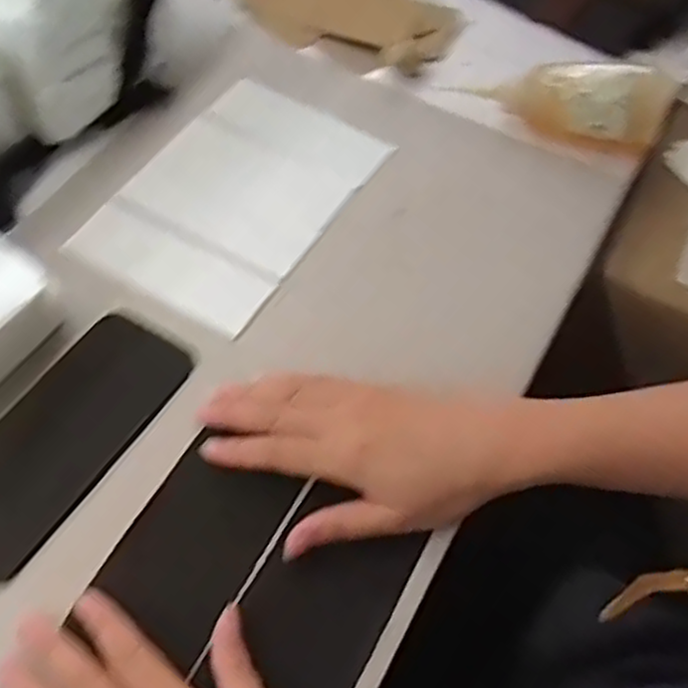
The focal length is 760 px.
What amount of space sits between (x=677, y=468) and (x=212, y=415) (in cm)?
26.4

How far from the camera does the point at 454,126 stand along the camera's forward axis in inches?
23.49

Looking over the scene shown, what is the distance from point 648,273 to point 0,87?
48.6 centimetres

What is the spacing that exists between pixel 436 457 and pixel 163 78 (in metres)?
0.392

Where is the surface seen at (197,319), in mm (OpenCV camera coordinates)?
(-97, -17, 495)

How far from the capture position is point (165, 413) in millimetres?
465

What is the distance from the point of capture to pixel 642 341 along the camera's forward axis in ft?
1.799

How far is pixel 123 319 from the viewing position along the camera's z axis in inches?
19.61

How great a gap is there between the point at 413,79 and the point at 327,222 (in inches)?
6.63

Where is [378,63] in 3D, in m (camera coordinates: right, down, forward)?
(0.028, -0.233, 0.613)

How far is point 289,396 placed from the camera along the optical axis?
450 millimetres

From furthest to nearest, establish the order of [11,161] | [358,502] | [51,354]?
1. [11,161]
2. [51,354]
3. [358,502]

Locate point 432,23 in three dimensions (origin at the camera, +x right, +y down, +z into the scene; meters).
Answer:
(0.075, -0.275, 0.635)

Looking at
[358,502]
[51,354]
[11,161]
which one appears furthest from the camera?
[11,161]

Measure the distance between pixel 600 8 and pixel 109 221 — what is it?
0.476 metres

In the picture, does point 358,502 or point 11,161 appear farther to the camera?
point 11,161

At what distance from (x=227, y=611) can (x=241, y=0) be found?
532mm

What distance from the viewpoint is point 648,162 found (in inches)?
23.19

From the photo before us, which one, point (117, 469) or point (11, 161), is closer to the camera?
point (117, 469)

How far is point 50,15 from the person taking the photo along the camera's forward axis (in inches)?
19.41

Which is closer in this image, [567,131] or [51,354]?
[51,354]

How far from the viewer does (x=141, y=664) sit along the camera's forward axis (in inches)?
14.74

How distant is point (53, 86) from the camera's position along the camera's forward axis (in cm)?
52.9
